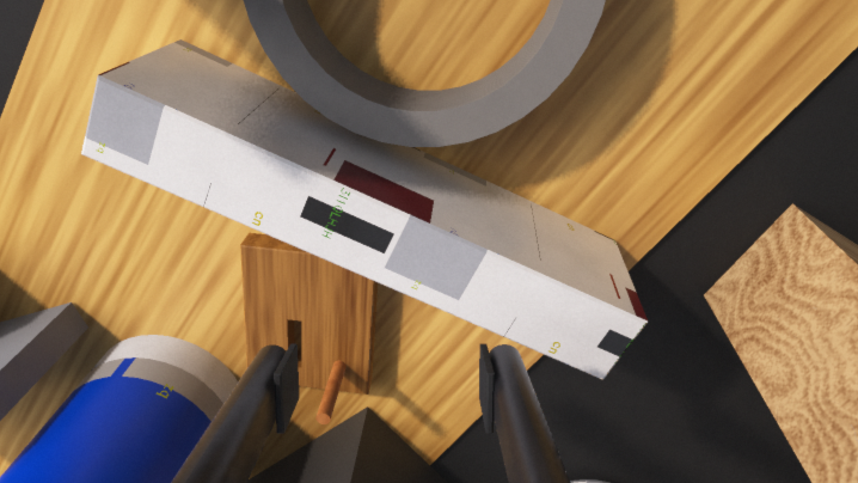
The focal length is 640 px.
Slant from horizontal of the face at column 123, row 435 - 90 degrees
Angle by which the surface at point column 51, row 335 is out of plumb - 0 degrees
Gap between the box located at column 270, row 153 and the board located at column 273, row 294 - 17 mm
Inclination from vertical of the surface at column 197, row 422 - 0 degrees
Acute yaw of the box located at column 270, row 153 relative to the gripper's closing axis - 25 degrees
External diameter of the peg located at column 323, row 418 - 5 mm
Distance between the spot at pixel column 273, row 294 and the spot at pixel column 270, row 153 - 81 mm
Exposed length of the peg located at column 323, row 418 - 29 mm
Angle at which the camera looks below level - 63 degrees
